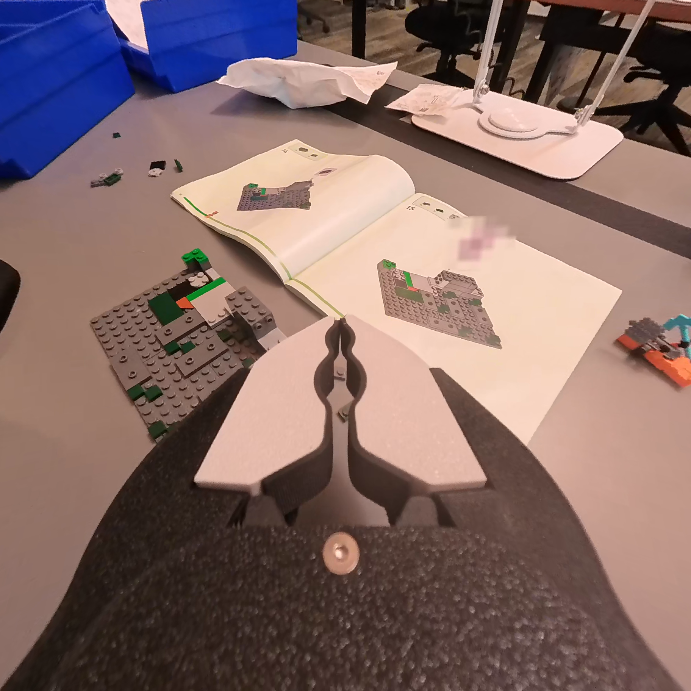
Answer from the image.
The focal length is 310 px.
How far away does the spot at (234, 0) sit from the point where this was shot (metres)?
0.456 metres
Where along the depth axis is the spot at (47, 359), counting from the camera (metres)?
0.211 metres
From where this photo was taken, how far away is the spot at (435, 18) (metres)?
1.690 metres
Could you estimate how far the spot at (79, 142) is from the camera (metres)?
0.394 metres
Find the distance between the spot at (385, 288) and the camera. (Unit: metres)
0.243 metres
